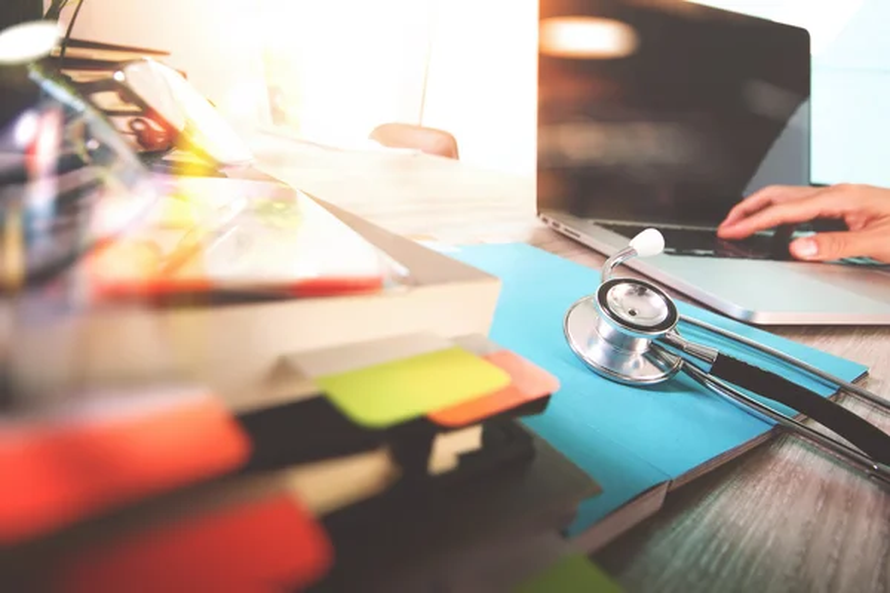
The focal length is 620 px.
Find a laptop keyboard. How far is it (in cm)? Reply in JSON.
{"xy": [714, 242], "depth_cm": 45.3}
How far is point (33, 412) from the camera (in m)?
0.108
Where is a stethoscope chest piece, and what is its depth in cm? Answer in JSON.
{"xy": [623, 332], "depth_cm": 23.9}
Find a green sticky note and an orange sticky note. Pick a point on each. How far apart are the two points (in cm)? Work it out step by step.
Green sticky note: at (411, 386), depth ≈ 13.8 cm
Orange sticky note: at (502, 398), depth ≈ 14.5 cm
Gap across the image ≈ 2.1 cm
Depth gap = 14.5 − 13.8 = 0.7 cm
Straight-line distance = √(gap across the image² + depth gap²) = √(2.1² + 0.7²) = 2.2 cm
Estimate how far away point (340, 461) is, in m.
0.128
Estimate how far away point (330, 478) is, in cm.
12.8
